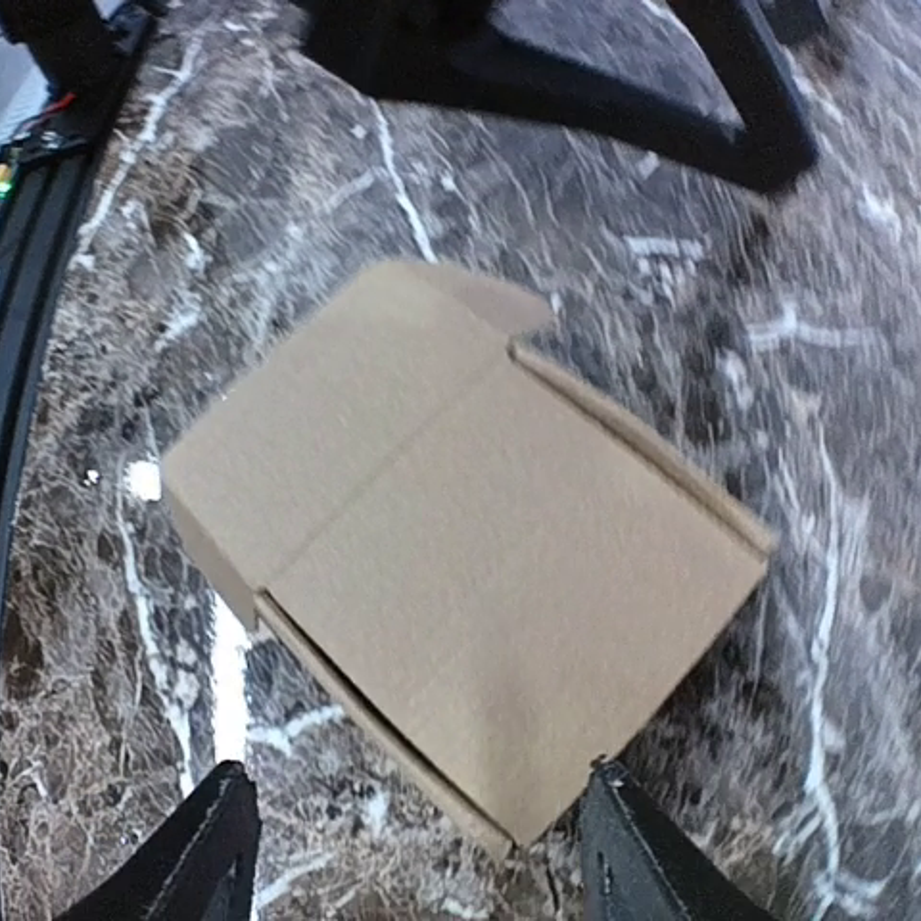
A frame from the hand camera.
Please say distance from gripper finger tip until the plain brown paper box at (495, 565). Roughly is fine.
roughly 9 cm

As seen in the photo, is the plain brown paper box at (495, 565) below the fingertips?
no

